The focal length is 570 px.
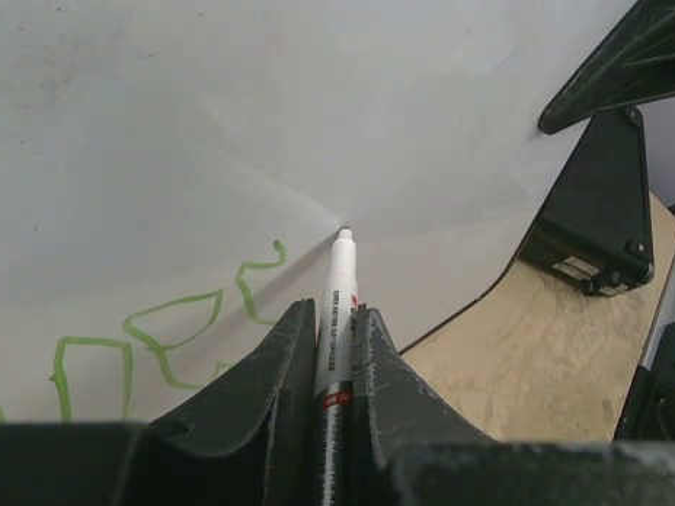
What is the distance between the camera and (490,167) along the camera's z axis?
0.236 m

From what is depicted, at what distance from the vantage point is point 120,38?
3.79 inches

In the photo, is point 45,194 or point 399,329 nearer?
point 45,194

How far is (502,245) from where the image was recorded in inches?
13.10

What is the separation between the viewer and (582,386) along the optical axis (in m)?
0.469

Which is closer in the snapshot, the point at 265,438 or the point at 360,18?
the point at 265,438

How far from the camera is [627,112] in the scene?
539 millimetres

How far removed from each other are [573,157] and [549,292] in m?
0.120

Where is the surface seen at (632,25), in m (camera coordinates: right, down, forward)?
(0.114, -0.088, 0.208)

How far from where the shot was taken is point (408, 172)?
7.61 inches

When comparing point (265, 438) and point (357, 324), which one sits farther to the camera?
point (357, 324)

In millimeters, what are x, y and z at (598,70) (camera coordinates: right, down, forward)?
(104, -72, 215)

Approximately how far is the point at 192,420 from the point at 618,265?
0.465m

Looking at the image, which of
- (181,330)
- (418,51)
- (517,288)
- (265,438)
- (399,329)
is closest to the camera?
(265,438)

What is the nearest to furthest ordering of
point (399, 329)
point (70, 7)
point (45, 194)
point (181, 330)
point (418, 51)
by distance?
point (70, 7)
point (45, 194)
point (418, 51)
point (181, 330)
point (399, 329)

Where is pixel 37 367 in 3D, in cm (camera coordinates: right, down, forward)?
(-7.5, 2.8, 14.7)

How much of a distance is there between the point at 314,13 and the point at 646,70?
0.178 meters

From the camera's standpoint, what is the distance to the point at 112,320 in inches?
5.98

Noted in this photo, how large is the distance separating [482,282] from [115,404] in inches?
9.66

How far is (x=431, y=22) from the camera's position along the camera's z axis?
0.143 metres

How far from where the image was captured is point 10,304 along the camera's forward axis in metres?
0.125

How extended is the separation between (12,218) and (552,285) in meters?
0.463

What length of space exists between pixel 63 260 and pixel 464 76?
0.123 m
